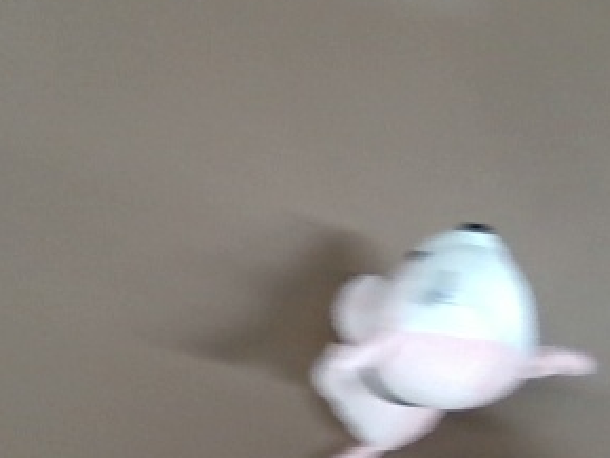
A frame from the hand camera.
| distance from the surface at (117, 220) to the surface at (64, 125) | 0.071 metres |
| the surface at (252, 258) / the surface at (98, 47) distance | 0.176 metres |
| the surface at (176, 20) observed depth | 0.585 metres |
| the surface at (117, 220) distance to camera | 0.566 metres |
